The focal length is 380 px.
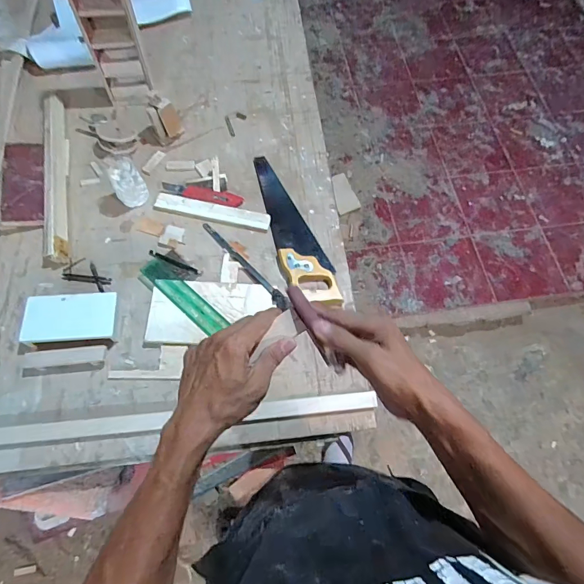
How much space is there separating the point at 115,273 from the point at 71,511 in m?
0.464

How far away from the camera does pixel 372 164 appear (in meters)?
1.729

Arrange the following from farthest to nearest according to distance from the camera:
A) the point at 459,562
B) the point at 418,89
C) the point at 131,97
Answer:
1. the point at 418,89
2. the point at 131,97
3. the point at 459,562

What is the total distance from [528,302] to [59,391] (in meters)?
1.580

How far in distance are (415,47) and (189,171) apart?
1.869 meters

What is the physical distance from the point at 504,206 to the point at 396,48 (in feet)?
3.728

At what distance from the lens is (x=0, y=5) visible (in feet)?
3.534

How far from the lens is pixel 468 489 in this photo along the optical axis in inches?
13.22

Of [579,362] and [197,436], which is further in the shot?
[579,362]

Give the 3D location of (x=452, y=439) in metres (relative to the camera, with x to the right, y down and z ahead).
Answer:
(0.140, 0.129, 0.330)

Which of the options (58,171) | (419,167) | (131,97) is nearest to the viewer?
(58,171)

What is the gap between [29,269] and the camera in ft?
2.585

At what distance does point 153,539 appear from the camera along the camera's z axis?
12.02 inches

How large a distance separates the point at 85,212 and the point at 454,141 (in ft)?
5.404

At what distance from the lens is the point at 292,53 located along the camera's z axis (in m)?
1.097

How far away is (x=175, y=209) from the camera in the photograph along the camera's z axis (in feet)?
2.794

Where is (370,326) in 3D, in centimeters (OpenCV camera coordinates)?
(7.7, 3.4, 36.9)

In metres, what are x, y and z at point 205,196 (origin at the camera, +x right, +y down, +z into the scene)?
(-0.199, -0.219, 0.869)

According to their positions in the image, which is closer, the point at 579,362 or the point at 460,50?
the point at 579,362

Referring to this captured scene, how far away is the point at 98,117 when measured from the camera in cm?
93.4

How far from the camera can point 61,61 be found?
0.985 m

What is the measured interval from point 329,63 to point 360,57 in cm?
19.0

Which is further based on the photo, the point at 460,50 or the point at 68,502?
the point at 460,50
